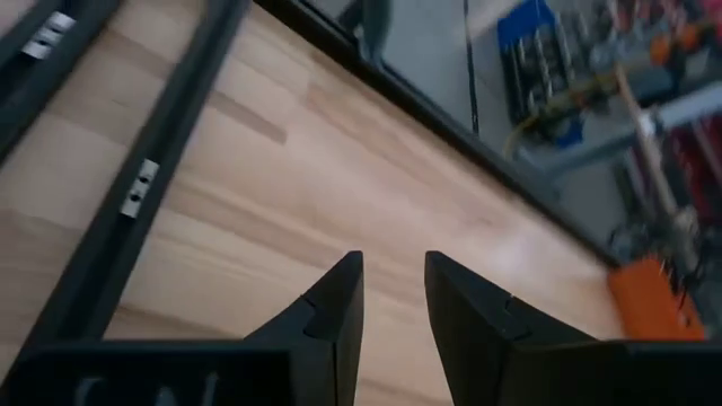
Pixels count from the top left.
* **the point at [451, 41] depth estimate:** 2625 mm
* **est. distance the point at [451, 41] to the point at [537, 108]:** 891 mm
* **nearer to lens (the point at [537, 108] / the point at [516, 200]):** the point at [516, 200]
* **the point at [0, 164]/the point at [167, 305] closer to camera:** the point at [0, 164]
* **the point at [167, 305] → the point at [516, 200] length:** 390 mm
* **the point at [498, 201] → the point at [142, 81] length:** 350 mm
